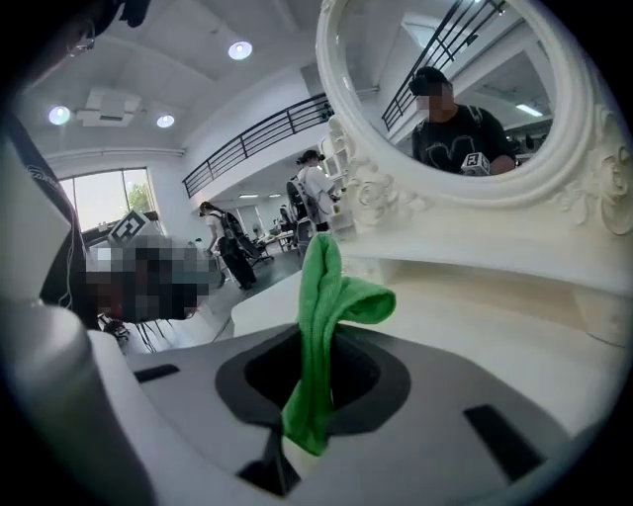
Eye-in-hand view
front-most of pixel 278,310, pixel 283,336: pixel 283,336
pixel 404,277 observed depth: 30 centimeters
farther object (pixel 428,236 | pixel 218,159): pixel 218,159
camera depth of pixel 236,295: 234 centimeters
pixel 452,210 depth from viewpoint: 22 centimeters
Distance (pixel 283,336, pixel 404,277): 31 centimeters
